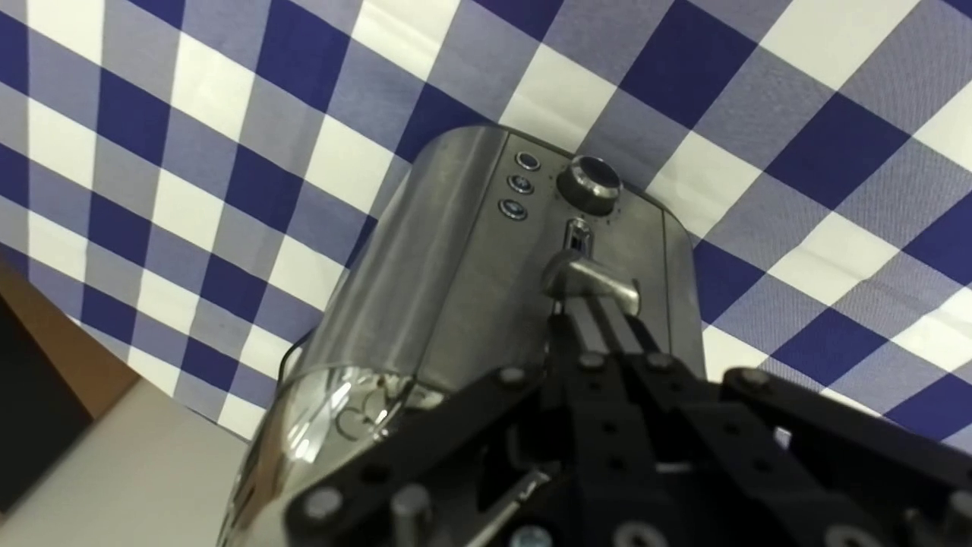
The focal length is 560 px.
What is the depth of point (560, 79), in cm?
26.0
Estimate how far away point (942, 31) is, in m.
0.22
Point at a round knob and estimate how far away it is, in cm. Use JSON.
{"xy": [588, 181], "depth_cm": 23.2}
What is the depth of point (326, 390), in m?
0.16
